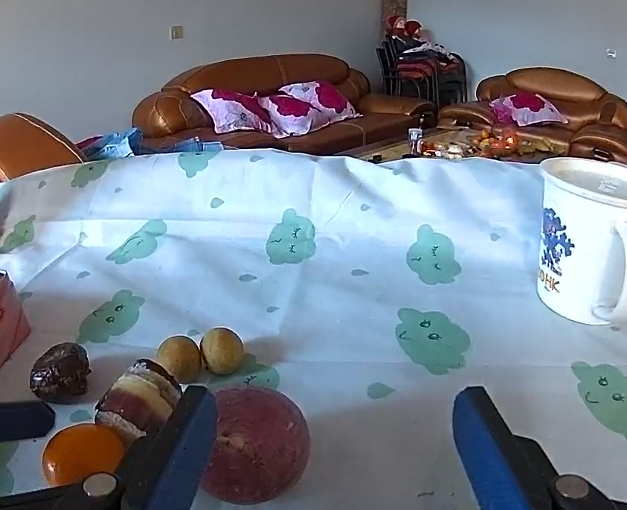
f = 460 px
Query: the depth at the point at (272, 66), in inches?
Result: about 122.2 inches
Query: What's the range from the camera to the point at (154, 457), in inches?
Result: about 3.3 inches
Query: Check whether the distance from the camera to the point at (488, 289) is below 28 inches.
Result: yes
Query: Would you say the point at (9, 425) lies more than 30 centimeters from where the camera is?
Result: no
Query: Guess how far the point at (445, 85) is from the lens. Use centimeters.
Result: about 381.4 centimeters
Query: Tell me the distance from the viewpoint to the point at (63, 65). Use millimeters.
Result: about 2199 millimeters
